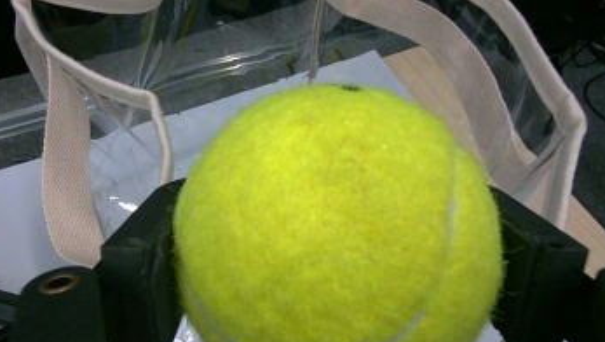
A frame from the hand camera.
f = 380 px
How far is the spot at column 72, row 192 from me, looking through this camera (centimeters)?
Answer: 19.1 centimeters
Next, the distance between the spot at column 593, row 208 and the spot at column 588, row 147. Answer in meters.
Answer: 0.234 meters
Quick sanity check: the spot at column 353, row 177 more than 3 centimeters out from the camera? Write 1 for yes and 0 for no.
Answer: 1
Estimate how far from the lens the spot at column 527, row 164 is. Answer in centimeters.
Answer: 18.0 centimeters
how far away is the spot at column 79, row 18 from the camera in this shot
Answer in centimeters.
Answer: 19.9 centimeters
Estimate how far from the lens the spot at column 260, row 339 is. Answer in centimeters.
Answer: 6.1 centimeters
